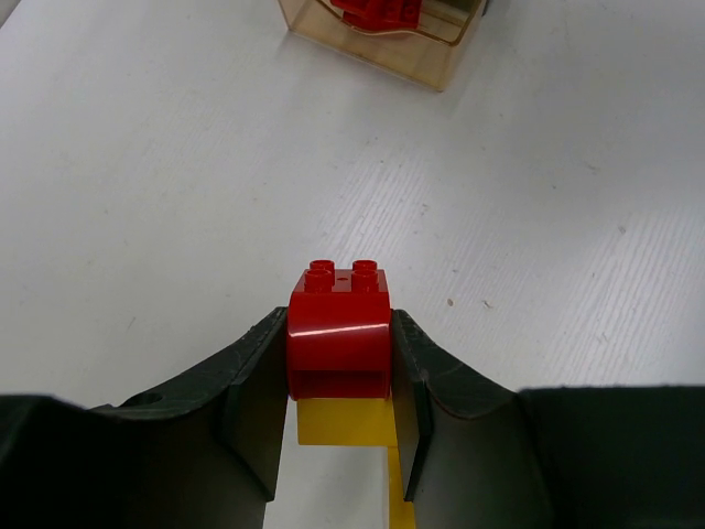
What's the range from the camera to the surface at 430,420 (cm)? No need to be exact. Don't use digits.
Answer:
six centimetres
How far off is the surface at 597,136 from whoever took this picture (cm)? No need to be exact. Don't use digits.
Answer:
thirty-four centimetres
What's the camera depth reading for the surface at 689,100 (cm)? No need to be exact. Don't use digits.
Answer:
thirty-four centimetres
Distance from the surface at 306,120 to the surface at 136,165 (cm)? No need to be exact. Don't use digits.
Answer:
fifteen centimetres
Distance, the surface at 689,100 to the surface at 57,179 (cm)? No need to be exact. Don't use digits.
Answer:
fifty-three centimetres
If I drew a straight line from the surface at 597,136 to the surface at 430,420, how long would it be (cm)? No need to be exact. Don't use digits.
Answer:
thirty-six centimetres
